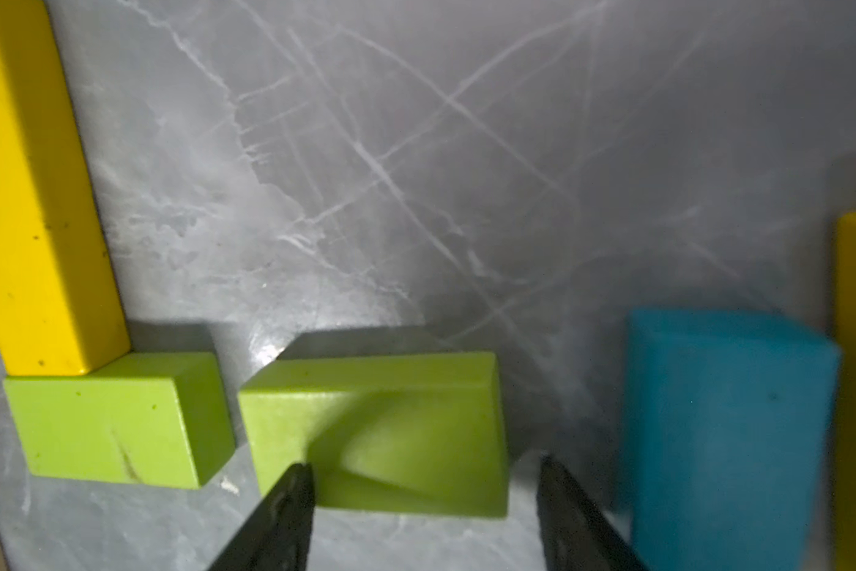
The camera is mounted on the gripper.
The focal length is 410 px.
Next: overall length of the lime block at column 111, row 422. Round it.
6 cm.
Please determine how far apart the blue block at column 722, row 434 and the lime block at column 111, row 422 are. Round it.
Just about 14 cm.
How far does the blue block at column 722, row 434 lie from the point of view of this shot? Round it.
7 cm.
